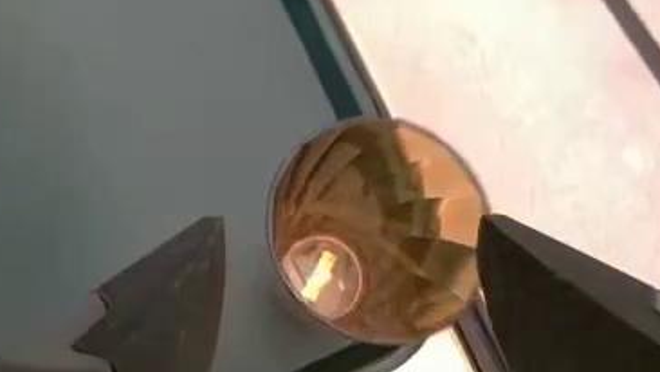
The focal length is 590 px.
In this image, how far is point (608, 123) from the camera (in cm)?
149.4

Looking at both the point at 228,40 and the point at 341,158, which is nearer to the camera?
the point at 341,158

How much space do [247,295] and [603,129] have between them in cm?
134.8

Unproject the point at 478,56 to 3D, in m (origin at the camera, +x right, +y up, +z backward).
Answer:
(0.374, 0.328, -1.484)

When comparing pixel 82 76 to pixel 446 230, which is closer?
pixel 446 230

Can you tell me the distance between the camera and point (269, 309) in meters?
0.37

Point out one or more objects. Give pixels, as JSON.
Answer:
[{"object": "cup", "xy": [377, 230]}]

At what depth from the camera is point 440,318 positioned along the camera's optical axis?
0.770ft

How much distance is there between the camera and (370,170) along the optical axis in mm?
273

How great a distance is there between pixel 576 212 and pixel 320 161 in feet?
4.19

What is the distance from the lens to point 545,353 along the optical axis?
0.09 metres

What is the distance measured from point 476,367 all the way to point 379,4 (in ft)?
4.07

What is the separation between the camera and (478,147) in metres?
1.41

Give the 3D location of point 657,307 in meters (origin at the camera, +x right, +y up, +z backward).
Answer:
(0.039, -0.014, -0.073)

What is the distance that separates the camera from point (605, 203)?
1425 millimetres

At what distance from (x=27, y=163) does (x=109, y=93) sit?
0.07 m

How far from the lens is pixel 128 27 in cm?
40.9
